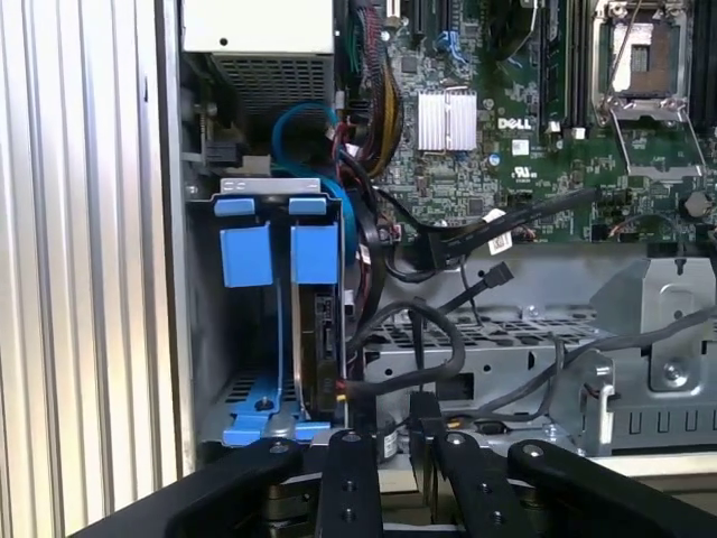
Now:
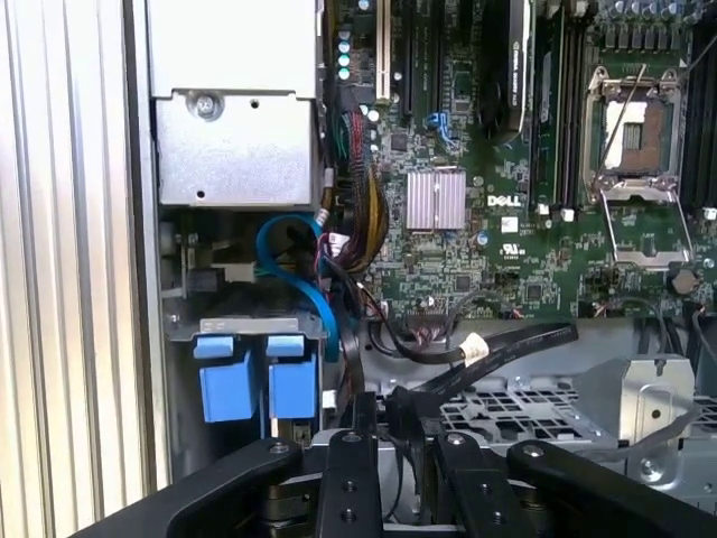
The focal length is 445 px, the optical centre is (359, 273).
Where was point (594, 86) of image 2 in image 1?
[600, 8]
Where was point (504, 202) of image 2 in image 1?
[515, 125]
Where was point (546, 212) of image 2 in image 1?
[557, 129]
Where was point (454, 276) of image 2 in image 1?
[466, 199]
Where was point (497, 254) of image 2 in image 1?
[509, 178]
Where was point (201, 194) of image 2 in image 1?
[223, 41]
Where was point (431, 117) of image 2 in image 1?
[441, 35]
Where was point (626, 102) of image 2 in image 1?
[631, 24]
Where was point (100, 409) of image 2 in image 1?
[109, 343]
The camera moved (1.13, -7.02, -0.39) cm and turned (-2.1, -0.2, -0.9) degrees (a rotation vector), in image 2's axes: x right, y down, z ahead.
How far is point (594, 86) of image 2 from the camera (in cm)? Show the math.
In image 1: (600, 8)
Lens distortion: small
Corrected for the turn = (600, 8) rotated by (2.1, 0.2, 0.9) degrees = (612, -11)
Disparity in y = -11 − 86 = -97 px
Pixels from centre = -11 − 273 = -284 px
Depth = (focal length × move down − pixels from centre × move ahead) ÷ disparity = (445 × (-7.02) − (-284) × (-0.39)) ÷ (-97) = (-3123.9 − 110.76) ÷ (-97) = -3234.66 ÷ (-97) = 33.3 cm
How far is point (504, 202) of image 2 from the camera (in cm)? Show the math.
In image 1: (515, 125)
Lens distortion: small
Corrected for the turn = (515, 125) rotated by (2.1, 0.2, 0.9) degrees = (521, 109)
Disparity in y = 109 − 202 = -93 px
Pixels from centre = 109 − 273 = -164 px
Depth = (focal length × move down − pixels from centre × move ahead) ÷ disparity = (445 × (-7.02) − (-164) × (-0.39)) ÷ (-93) = (-3123.9 − 63.96) ÷ (-93) = -3187.86 ÷ (-93) = 34.3 cm
